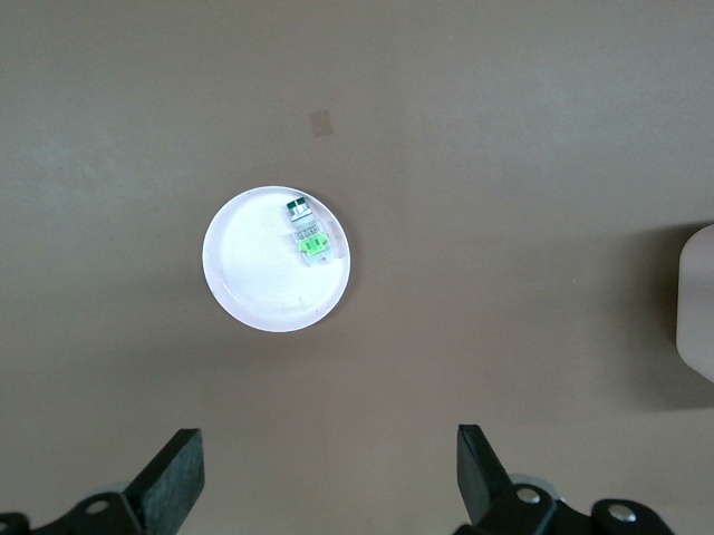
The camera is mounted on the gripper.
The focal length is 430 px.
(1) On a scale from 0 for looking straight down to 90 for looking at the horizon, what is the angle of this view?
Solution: 10 deg
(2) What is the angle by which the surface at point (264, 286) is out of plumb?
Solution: 88 deg
